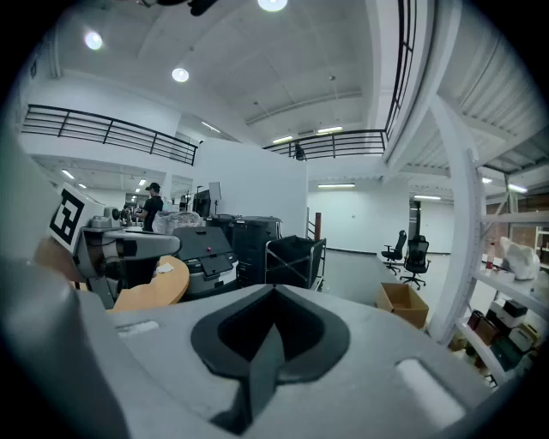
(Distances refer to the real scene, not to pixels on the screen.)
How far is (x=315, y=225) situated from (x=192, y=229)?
2.97 metres

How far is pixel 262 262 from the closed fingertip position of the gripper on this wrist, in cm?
139.4

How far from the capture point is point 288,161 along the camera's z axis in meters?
2.17

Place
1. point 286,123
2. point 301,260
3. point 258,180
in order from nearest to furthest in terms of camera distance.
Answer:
point 301,260 → point 258,180 → point 286,123

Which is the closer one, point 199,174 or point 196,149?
point 199,174

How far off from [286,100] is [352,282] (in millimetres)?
6543

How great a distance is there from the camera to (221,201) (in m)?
2.82

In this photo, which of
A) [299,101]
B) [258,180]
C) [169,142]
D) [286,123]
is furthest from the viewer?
[286,123]

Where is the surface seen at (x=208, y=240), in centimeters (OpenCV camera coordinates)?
(-62.6, 18.5, 110.6)

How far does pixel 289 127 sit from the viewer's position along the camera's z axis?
582.9 cm

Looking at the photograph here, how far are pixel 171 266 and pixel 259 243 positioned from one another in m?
0.95

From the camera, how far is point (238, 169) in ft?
8.72

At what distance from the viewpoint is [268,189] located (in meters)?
2.31

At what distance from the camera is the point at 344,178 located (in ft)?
13.42

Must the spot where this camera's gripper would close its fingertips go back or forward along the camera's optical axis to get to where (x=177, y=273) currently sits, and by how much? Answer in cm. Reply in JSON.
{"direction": "forward", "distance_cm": 45.1}

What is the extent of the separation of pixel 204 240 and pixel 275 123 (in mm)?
6769

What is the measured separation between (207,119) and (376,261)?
298.65 inches

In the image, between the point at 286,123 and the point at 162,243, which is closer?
the point at 162,243

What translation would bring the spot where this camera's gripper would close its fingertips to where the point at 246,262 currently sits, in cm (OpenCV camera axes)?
(-35.3, 46.6, 141.3)

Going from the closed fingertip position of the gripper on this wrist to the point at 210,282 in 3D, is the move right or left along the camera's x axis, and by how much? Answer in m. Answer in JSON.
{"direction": "left", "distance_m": 0.506}

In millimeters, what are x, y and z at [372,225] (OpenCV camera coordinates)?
(3184, 181, 3695)

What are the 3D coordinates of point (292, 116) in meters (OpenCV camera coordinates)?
(0.774, -4.801, 4.990)

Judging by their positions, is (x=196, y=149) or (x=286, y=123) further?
(x=286, y=123)

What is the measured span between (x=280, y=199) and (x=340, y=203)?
9.845 ft

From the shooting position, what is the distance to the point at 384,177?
10.288 feet

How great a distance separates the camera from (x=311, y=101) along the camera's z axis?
13.440 ft

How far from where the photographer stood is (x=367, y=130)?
2749mm
